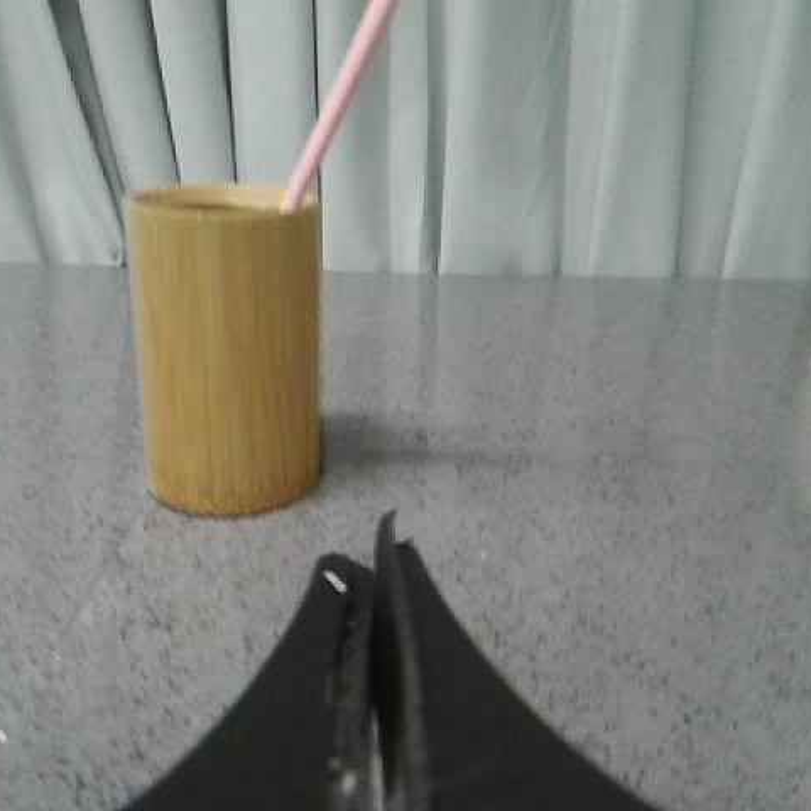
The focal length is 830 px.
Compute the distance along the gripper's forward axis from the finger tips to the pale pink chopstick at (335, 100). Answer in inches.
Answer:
9.5 in ahead.
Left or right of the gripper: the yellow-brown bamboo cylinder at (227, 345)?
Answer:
Going by the photo, left.
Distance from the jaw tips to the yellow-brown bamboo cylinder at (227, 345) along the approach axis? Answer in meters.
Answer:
Roughly 0.220 m ahead of the tips.
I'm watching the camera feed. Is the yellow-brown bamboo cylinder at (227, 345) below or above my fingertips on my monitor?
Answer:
The yellow-brown bamboo cylinder at (227, 345) appears above the fingertips in the picture.
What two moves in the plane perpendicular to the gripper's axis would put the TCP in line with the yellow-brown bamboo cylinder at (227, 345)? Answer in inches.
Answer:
Move 2.2 in left and 1.2 in down.
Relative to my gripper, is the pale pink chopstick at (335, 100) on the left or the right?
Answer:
The answer is left.
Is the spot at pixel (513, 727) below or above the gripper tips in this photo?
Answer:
The spot at pixel (513, 727) appears below the gripper tips in the photo.
